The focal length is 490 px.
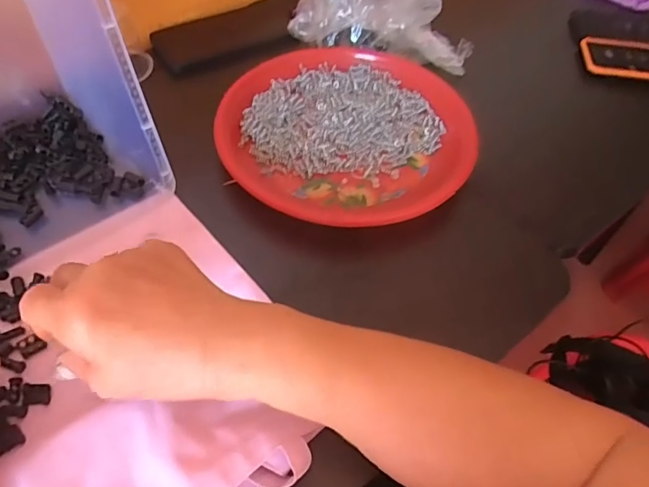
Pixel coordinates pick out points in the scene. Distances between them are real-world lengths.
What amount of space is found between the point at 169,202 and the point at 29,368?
0.543 ft

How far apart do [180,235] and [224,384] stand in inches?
7.35

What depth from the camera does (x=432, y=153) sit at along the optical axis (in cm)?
47.0

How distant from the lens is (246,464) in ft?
0.93

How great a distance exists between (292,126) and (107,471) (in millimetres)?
328

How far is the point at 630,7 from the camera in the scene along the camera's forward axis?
26.05 inches

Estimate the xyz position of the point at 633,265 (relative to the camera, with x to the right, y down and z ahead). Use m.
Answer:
(0.767, 0.055, 1.226)

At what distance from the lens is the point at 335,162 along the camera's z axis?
45.5cm

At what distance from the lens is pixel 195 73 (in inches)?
22.51

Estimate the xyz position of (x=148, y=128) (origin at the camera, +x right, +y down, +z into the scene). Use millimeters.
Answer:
(-137, -89, 378)

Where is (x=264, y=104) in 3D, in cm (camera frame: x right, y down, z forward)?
(-6.0, -13.9, 48.9)

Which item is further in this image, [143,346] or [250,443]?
[250,443]

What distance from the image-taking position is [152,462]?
28.1 centimetres

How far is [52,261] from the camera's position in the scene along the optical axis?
382 mm

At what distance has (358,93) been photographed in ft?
1.69

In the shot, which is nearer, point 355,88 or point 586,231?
point 586,231

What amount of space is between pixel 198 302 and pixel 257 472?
4.34 inches

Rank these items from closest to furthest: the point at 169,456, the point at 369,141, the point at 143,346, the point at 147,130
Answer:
the point at 143,346 < the point at 169,456 < the point at 147,130 < the point at 369,141

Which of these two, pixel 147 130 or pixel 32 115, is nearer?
pixel 147 130

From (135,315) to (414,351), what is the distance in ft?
0.51

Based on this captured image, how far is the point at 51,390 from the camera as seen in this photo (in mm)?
323

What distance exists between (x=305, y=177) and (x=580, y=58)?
382 millimetres

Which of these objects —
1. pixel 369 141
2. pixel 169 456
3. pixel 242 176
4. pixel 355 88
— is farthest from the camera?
pixel 355 88
